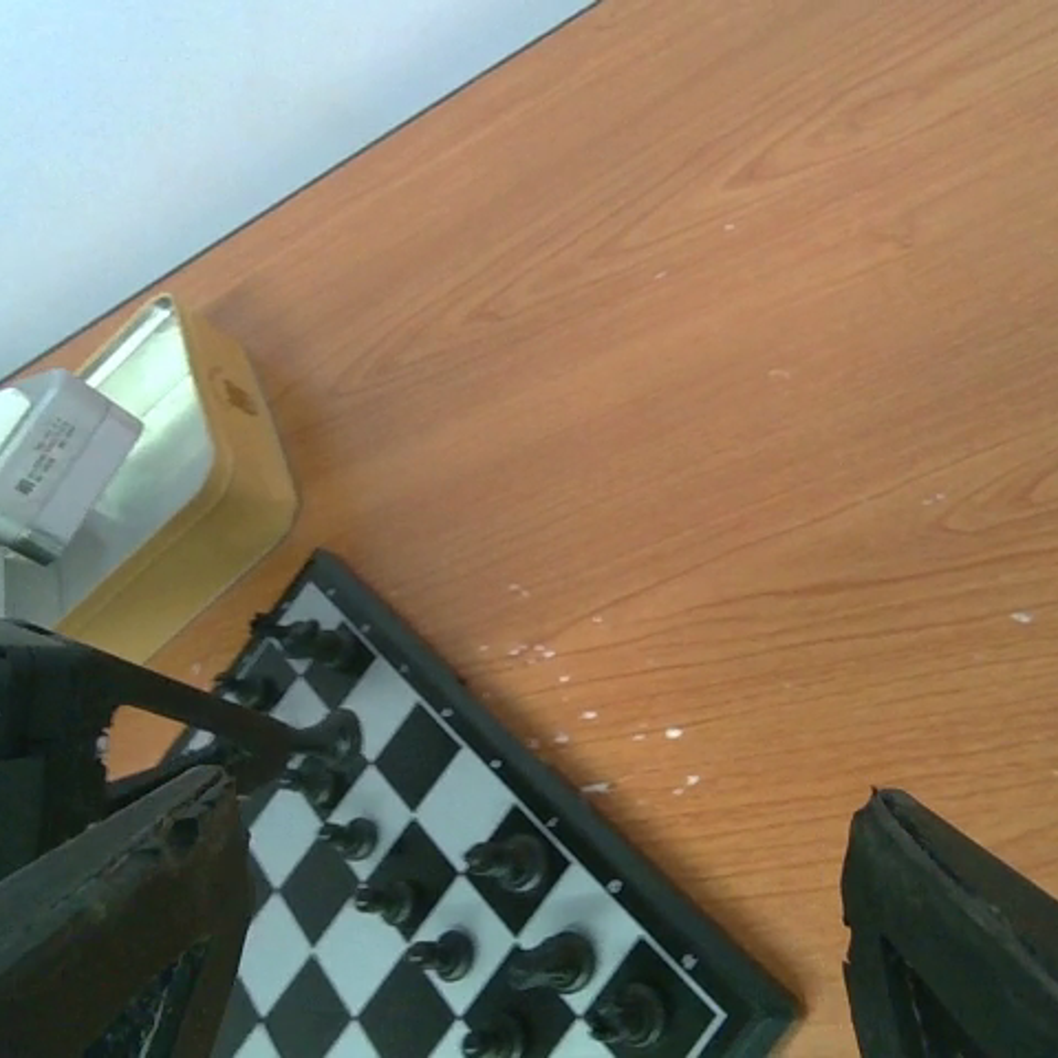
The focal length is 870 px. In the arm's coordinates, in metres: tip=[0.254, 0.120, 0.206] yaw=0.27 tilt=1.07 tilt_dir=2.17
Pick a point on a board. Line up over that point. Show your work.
Board: pixel (329, 986)
Going straight down, the gripper lands at: (909, 922)
Gap right in the image ≈ -0.199 m
Gap up in the image ≈ -0.017 m
Image right, in the arm's axes = (cos(yaw), sin(yaw)) = (cos(0.27), sin(0.27)) = (0.964, 0.267)
Image up, in the arm's axes = (-sin(yaw), cos(yaw)) = (-0.267, 0.964)
Move = gap right × image right + gap up × image up = -0.199 × (0.964, 0.267) + (-0.017) × (-0.267, 0.964) = (-0.187, -0.070) m
New position = tip + move = (0.254, 0.120) + (-0.187, -0.070) = (0.067, 0.050) m
Distance to move = √((-0.187)² + (-0.070)²) = 0.200 m
Lined up before moving (within 0.02 m)? 0.200 ≥ 0.02, so no
